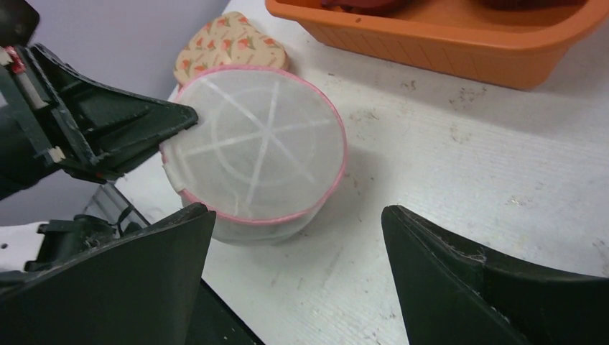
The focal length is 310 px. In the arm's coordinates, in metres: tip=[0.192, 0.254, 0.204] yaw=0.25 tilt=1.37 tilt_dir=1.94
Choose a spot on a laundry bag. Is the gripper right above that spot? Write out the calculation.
Laundry bag: at (262, 144)
Where the gripper would land: (405, 270)
Gap right in the image ≈ -0.071 m
Gap up in the image ≈ 0.090 m
Image right, in the arm's axes = (cos(yaw), sin(yaw)) = (cos(0.25), sin(0.25)) = (0.969, 0.247)
Image up, in the arm's axes = (-sin(yaw), cos(yaw)) = (-0.247, 0.969)
Move = gap right × image right + gap up × image up = -0.071 × (0.969, 0.247) + 0.090 × (-0.247, 0.969) = (-0.091, 0.070) m
Target = tip + move = (0.192, 0.254) + (-0.091, 0.070) = (0.101, 0.324) m
Length of the move = √((-0.091)² + 0.070²) = 0.115 m
Lined up (within 0.02 m)? 0.115 ≥ 0.02, so no
